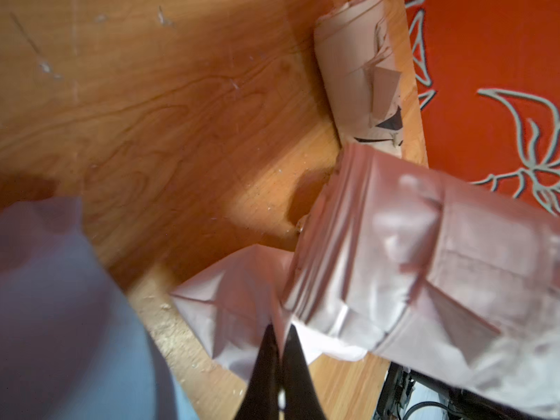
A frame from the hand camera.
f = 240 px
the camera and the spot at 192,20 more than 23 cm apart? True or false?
false

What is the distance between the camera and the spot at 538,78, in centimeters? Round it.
~33 cm

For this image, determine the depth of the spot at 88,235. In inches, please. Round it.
~4 in

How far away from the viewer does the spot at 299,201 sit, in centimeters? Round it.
~18 cm

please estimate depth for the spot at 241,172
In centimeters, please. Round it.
~14 cm

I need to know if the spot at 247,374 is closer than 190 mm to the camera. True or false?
true

